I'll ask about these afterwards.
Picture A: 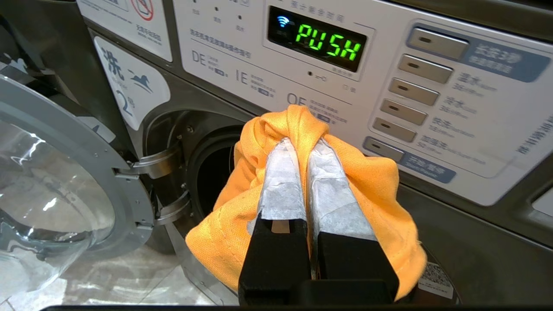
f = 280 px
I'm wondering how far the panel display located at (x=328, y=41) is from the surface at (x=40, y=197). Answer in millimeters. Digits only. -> 494
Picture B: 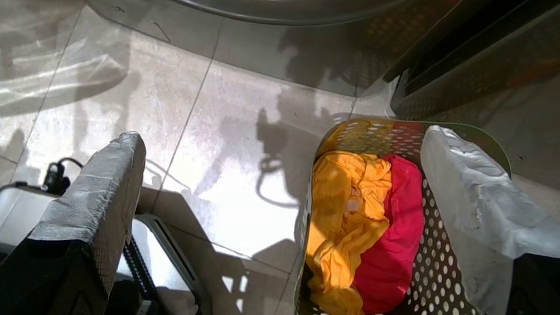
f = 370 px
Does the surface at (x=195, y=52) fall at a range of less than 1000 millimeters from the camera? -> Yes.
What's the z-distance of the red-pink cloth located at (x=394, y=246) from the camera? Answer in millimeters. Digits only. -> 715
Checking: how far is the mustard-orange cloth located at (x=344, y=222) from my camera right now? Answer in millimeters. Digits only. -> 736
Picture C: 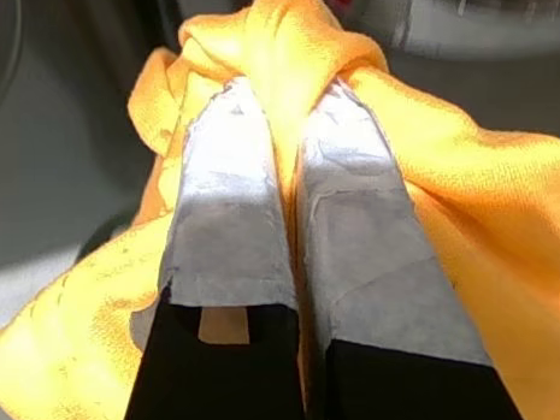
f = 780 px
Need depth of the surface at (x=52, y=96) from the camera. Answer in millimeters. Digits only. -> 645
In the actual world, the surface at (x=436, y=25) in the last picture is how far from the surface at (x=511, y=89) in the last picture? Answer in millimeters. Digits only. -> 213
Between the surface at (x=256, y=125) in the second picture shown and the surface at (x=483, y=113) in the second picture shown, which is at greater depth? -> surface at (x=256, y=125) in the second picture shown
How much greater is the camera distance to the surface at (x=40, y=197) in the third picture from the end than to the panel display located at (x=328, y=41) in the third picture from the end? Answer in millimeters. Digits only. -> 251
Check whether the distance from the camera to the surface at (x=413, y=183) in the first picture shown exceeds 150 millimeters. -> Yes.
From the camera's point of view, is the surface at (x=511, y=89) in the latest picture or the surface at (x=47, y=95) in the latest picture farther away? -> surface at (x=511, y=89) in the latest picture
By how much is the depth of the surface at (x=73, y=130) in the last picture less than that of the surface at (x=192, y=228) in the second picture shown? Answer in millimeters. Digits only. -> 107
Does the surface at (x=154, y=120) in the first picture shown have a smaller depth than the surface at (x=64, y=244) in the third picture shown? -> Yes.
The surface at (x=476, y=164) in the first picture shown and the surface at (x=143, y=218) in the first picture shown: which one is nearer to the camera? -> surface at (x=476, y=164) in the first picture shown
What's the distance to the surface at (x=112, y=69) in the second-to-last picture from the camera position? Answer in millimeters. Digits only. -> 825
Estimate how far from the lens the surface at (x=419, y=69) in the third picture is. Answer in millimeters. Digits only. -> 684
